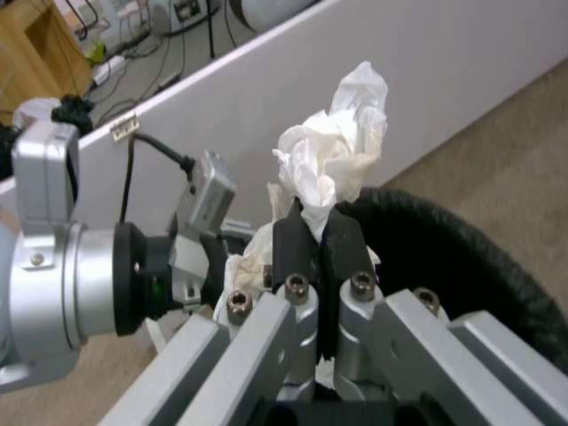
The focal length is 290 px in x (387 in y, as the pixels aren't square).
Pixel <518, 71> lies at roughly 0.818 metres from the camera.
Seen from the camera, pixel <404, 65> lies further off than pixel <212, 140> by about 0.108 metres.
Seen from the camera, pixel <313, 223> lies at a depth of 0.117 metres.
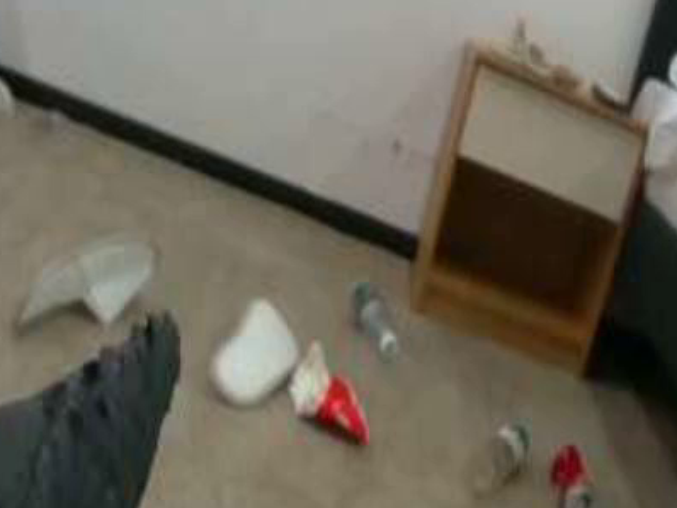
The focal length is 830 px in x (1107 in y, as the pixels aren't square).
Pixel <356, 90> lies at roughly 2.034 metres from the camera.
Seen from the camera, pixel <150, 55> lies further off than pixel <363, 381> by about 0.637 metres.
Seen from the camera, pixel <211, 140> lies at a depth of 2.088 metres.
